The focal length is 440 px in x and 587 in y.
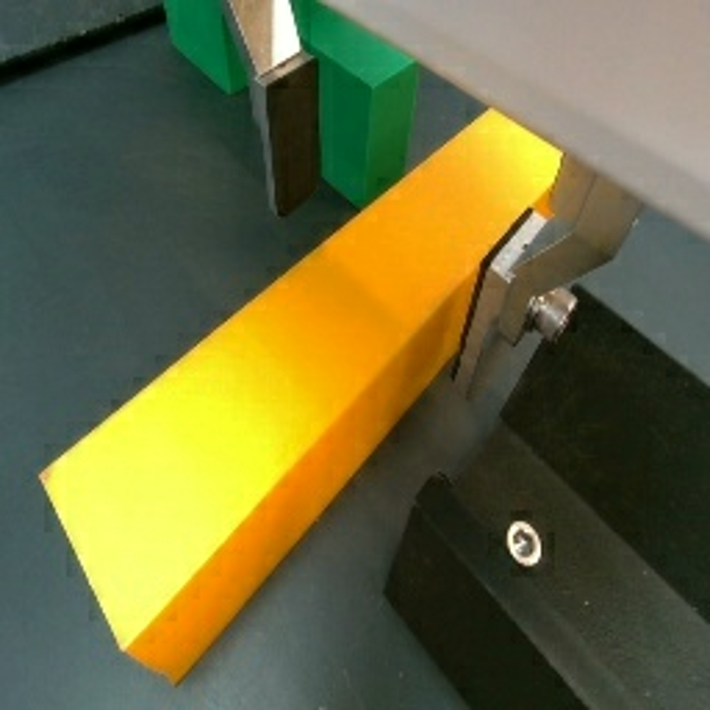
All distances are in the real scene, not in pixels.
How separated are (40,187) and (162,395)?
14.4 cm

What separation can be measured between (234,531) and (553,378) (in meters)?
0.100

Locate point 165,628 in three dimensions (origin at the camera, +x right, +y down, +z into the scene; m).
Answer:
(-0.037, 0.041, 0.087)

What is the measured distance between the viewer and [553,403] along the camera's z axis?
13.4cm

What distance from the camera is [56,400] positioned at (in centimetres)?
14.4

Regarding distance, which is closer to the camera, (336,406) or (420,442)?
(336,406)

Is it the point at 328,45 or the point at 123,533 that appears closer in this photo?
the point at 123,533

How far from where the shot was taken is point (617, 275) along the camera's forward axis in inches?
7.46

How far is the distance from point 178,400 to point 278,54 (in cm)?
8.6

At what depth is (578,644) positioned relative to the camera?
0.242 ft

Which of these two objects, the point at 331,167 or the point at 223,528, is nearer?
the point at 223,528

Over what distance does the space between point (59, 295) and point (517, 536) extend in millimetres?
173

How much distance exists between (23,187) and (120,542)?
0.549 ft

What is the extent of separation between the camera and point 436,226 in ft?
0.460

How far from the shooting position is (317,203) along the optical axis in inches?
7.83

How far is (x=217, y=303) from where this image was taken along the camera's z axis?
16.8 cm

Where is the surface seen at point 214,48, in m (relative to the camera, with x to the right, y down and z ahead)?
(-0.070, -0.123, 0.229)

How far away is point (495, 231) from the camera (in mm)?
141

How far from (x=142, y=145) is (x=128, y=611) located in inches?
7.21

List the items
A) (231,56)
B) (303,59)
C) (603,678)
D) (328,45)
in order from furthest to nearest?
1. (231,56)
2. (328,45)
3. (303,59)
4. (603,678)

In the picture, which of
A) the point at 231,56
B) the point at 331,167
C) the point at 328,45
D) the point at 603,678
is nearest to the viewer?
the point at 603,678

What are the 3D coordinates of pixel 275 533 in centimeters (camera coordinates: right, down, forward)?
(-1.8, 3.3, 11.0)

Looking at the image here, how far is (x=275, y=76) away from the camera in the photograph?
13.1 cm
